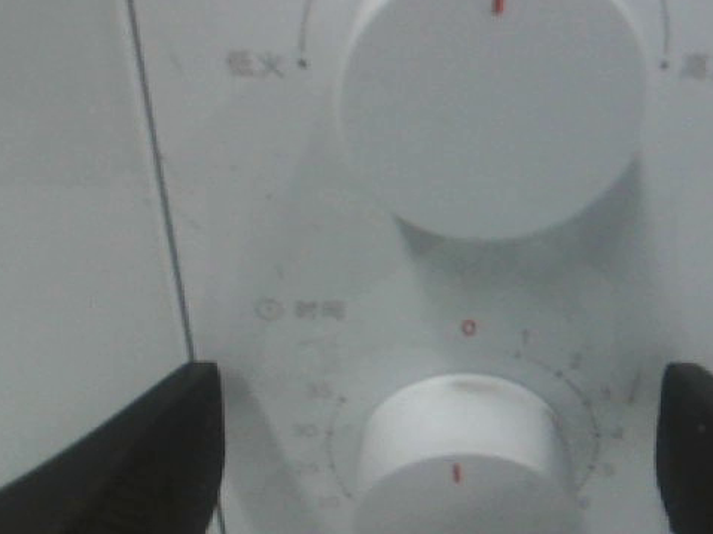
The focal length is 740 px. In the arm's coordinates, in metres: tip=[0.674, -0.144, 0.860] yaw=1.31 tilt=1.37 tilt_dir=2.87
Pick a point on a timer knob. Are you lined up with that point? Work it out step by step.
Timer knob: pixel (459, 463)
Spot straight below the gripper: (445, 413)
Error right in the picture ≈ 0.002 m
Error up in the picture ≈ -0.008 m
Picture right, in the arm's axes = (cos(yaw), sin(yaw)) = (cos(1.31), sin(1.31)) = (0.258, 0.966)
Picture up, in the arm's axes = (-sin(yaw), cos(yaw)) = (-0.966, 0.258)
Move = error right · picture right + error up · picture up = 0.002 · (0.258, 0.966) + (-0.008) · (-0.966, 0.258) = (0.008, 0.000) m
Goal = tip + move = (0.674, -0.144) + (0.008, 0.000) = (0.682, -0.144) m
Length of the move = √(0.008² + 0.000²) = 0.008 m
Lined up (within 0.02 m)? 0.008 < 0.02, so yes
